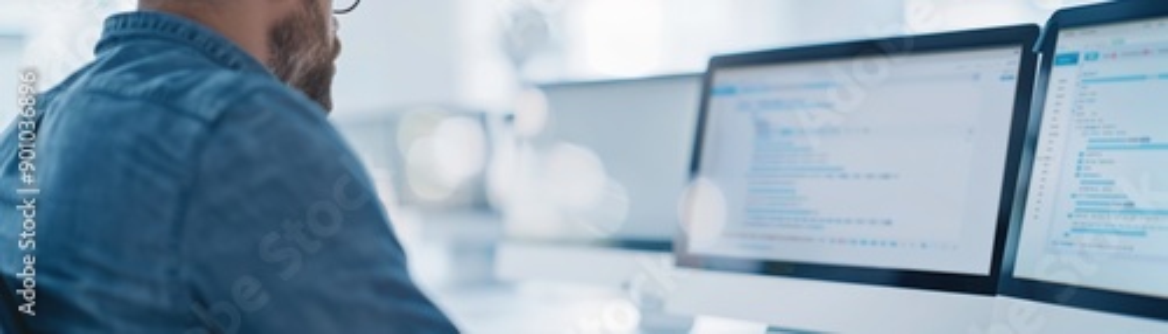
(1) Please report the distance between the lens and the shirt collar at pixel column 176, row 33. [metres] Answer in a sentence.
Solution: The shirt collar at pixel column 176, row 33 has a depth from the camera of 1.534 m.
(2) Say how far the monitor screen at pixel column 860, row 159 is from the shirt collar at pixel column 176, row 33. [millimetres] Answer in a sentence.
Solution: The monitor screen at pixel column 860, row 159 and the shirt collar at pixel column 176, row 33 sit about 973 mm from each other.
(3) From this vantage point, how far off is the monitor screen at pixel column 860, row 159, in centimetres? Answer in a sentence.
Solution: From the viewpoint of this photo, the monitor screen at pixel column 860, row 159 is 196.3 cm away.
